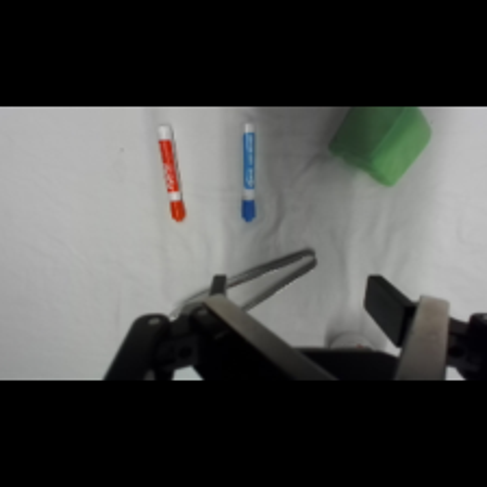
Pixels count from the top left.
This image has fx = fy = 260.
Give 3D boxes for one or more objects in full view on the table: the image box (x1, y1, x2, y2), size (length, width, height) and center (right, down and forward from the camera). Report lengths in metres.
1. green block: [330, 107, 430, 187]; [0.098, 0.079, 0.045]; [0.166, -0.125, 0.319] m

